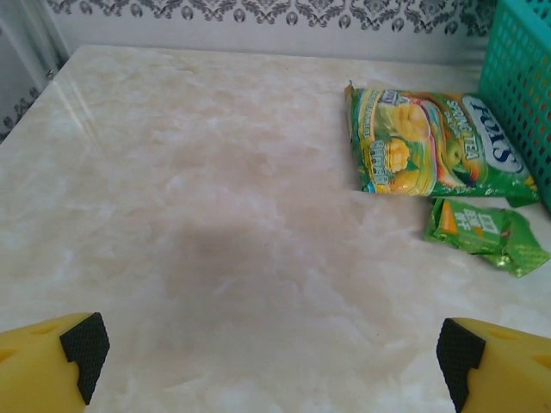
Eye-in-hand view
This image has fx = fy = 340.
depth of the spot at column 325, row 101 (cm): 36.0
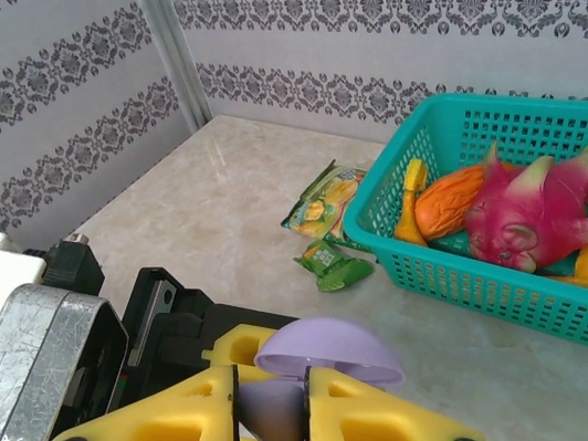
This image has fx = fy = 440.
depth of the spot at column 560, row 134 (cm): 48.9
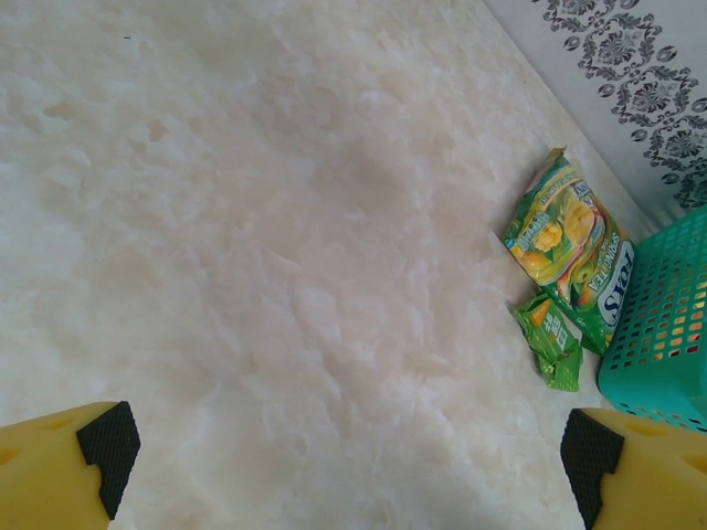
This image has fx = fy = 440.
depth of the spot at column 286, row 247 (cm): 27.7
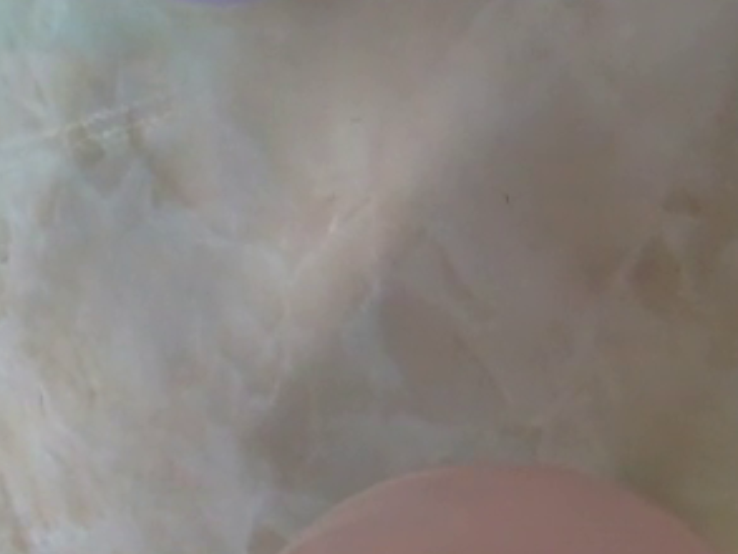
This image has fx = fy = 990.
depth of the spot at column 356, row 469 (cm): 19.3
